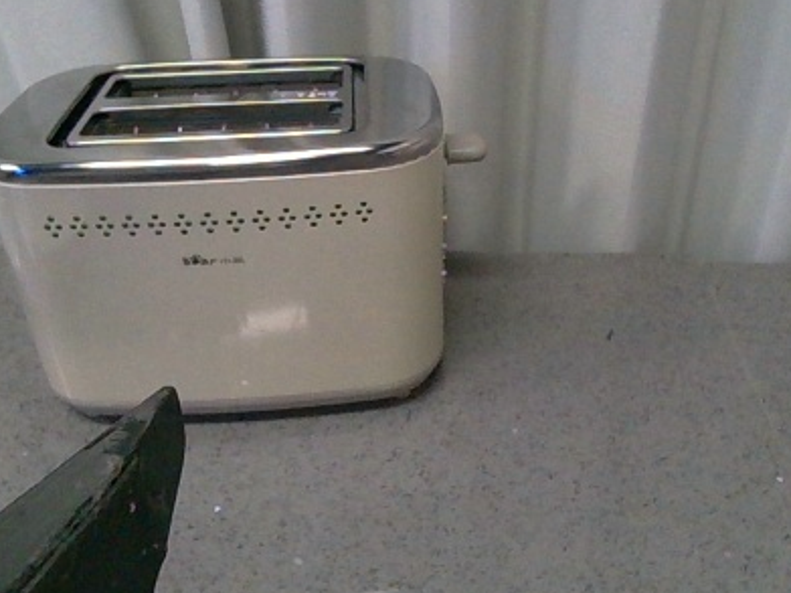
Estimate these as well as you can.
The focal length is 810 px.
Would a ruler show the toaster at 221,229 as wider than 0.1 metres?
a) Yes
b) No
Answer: a)
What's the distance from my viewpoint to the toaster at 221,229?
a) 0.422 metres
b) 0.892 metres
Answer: a)
